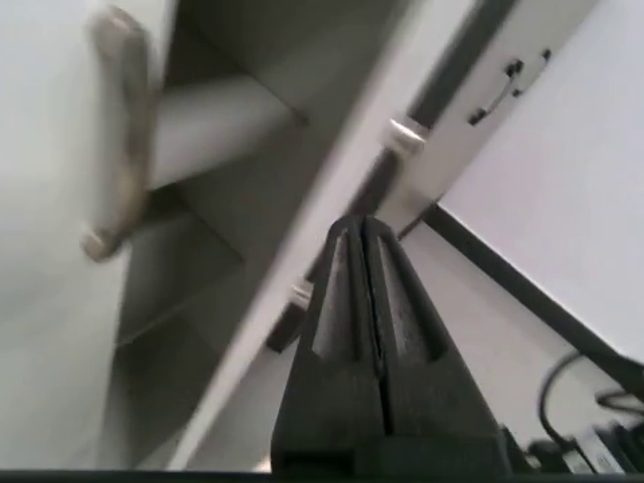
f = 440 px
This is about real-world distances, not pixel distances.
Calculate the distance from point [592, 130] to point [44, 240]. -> 102.8 centimetres
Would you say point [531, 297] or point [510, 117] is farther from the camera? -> point [531, 297]
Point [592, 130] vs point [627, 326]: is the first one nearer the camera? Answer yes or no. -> yes
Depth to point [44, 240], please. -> 17.3 centimetres
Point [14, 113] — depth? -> 13.4 centimetres
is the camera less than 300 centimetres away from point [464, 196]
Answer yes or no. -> yes
